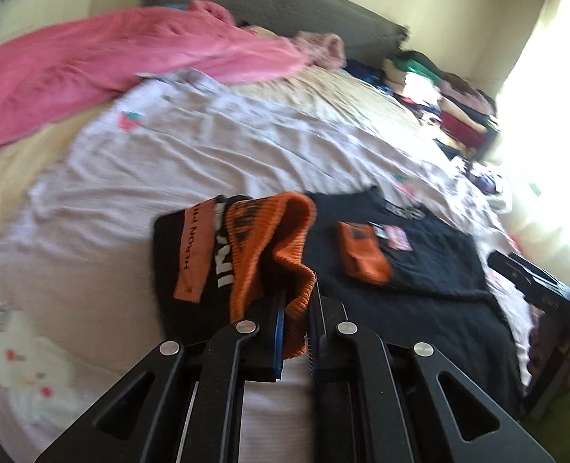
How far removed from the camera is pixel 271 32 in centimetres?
133.6

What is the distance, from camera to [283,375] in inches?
7.27

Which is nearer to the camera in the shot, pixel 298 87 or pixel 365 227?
pixel 365 227

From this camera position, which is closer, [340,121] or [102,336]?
[102,336]

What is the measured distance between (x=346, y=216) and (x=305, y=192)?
66 millimetres

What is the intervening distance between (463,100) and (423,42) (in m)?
0.84

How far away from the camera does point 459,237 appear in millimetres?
406

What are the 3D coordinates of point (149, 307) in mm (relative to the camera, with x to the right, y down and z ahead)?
(-125, 70, 193)

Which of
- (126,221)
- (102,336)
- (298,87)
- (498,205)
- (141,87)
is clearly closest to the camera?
(102,336)

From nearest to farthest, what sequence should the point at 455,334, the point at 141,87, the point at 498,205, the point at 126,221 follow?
the point at 126,221 < the point at 455,334 < the point at 141,87 < the point at 498,205

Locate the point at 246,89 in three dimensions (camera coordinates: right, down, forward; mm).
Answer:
(-121, -431, 655)

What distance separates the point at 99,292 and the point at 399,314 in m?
0.33

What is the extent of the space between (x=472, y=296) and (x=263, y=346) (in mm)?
423

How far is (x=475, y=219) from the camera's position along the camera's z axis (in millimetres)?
525

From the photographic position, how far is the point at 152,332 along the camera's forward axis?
7.06 inches

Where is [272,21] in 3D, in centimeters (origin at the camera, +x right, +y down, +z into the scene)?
(-11.7, -155.0, 132.4)

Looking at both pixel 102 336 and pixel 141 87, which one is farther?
pixel 141 87

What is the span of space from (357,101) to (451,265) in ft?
2.86

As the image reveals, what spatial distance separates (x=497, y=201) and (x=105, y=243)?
190.8 cm

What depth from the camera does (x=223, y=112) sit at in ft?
1.44

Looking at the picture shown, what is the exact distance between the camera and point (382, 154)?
0.56 metres

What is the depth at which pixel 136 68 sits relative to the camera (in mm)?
430

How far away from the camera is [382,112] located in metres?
0.99
